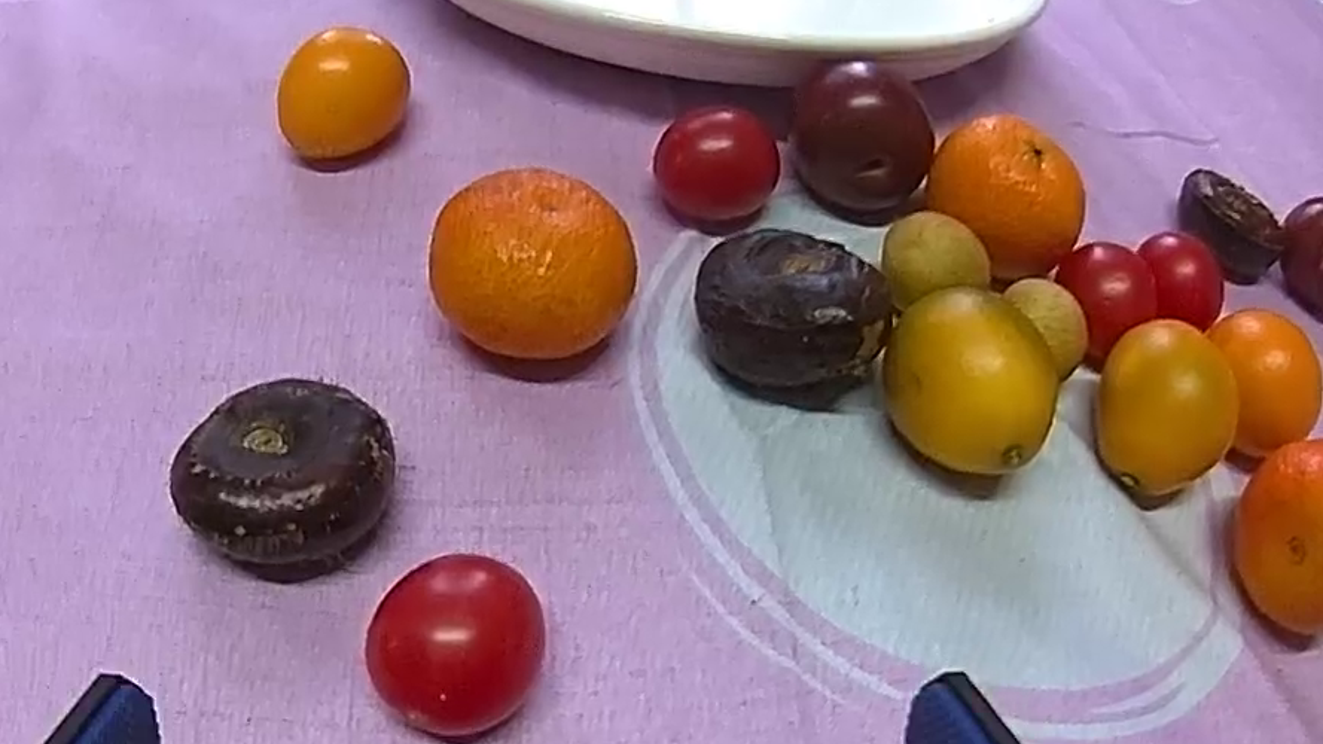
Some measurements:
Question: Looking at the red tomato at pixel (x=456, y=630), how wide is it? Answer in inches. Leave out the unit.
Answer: 1.1

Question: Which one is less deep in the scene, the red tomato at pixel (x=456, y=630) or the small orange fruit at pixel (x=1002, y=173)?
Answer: red tomato

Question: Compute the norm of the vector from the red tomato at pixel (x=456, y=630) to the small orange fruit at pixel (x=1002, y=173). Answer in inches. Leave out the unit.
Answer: 6.8

